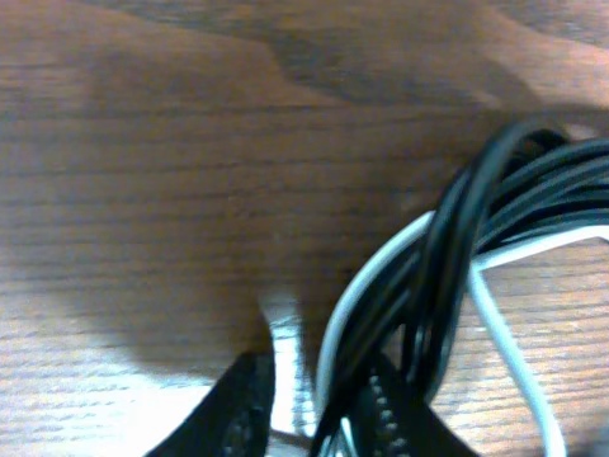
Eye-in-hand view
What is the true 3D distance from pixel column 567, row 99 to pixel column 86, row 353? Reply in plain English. Measured in 3D, the distance from pixel column 567, row 99 to pixel column 86, row 353 is 116 mm.
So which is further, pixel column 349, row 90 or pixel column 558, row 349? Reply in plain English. Of the two, pixel column 349, row 90 and pixel column 558, row 349, the farther is pixel column 558, row 349.
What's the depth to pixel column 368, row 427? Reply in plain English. The camera is separated from pixel column 368, row 427 by 83 mm.
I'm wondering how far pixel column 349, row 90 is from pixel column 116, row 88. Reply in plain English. distance from pixel column 116, row 88 to pixel column 349, row 90 is roughly 43 mm
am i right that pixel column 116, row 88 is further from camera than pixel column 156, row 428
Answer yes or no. no
